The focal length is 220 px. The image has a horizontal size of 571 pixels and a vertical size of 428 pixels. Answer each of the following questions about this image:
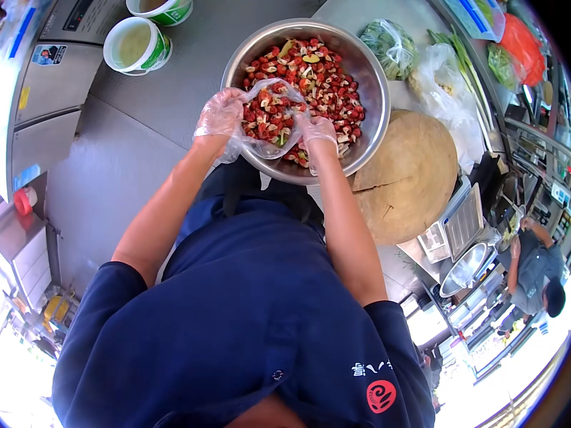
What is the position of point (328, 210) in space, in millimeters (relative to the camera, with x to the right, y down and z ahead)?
(78, -6, 394)

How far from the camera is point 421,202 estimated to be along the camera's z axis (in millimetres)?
598

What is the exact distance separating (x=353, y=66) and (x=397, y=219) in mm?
457

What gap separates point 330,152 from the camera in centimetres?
39.5

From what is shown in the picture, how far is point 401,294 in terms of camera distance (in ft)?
7.035

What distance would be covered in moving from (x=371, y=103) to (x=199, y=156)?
44.4cm

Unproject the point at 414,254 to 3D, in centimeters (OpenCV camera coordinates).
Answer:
(78.5, 24.5, 115.0)

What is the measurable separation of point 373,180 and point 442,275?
830 mm

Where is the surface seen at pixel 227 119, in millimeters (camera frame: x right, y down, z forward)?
(-93, -156, 329)

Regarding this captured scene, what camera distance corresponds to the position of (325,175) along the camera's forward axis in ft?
1.309

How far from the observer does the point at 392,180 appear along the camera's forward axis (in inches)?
21.62

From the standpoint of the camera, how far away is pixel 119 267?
22.0cm

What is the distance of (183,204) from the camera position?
329mm

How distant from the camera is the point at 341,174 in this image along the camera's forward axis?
0.388m

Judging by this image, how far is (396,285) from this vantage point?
2.062 metres

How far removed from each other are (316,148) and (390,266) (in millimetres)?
2092

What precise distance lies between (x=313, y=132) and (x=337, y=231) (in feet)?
0.648
